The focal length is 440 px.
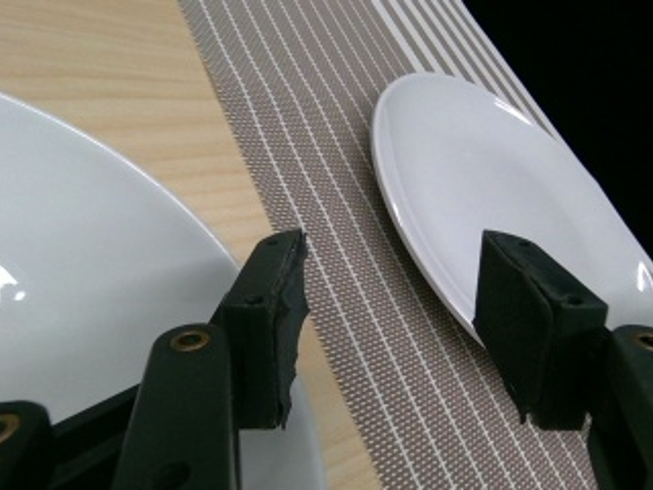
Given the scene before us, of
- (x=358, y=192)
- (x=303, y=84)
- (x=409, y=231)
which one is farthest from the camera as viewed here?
(x=303, y=84)

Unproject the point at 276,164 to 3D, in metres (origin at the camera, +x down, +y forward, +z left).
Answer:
(-0.033, 0.184, 0.020)

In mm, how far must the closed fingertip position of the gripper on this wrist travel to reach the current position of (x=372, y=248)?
72

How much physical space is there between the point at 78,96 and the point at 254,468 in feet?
0.439

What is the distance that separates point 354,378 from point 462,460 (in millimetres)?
48

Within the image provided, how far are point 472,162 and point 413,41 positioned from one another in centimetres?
11.6

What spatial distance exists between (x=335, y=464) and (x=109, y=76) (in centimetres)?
15.6

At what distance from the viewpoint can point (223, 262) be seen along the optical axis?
0.120 meters

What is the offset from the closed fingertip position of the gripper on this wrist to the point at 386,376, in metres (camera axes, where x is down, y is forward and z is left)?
(0.039, 0.042, -0.004)

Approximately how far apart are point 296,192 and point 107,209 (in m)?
0.077

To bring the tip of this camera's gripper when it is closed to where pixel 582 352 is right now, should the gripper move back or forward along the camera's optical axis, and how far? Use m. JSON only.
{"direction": "back", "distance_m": 0.048}

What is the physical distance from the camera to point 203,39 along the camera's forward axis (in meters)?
0.204

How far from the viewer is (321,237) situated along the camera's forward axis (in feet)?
0.572

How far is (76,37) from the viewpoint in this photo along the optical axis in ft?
0.556

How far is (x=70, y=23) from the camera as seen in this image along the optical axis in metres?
0.172

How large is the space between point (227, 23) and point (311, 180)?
9.6 cm

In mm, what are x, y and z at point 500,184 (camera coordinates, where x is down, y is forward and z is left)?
(-36, 261, -106)

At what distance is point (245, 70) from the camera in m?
0.207

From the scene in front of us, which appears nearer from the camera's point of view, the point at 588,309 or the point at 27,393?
the point at 588,309

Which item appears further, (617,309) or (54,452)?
(617,309)

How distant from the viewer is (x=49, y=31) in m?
0.165

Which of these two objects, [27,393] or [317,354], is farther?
[317,354]

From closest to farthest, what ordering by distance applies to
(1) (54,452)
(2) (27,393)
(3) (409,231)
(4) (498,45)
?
(1) (54,452), (2) (27,393), (3) (409,231), (4) (498,45)

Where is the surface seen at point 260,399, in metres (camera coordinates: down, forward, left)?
(0.025, 0.074, 0.011)

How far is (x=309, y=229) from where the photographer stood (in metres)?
0.174

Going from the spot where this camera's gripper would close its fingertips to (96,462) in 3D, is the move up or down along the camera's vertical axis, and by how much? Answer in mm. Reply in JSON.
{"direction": "down", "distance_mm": 19}

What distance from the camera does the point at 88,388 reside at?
0.108 meters
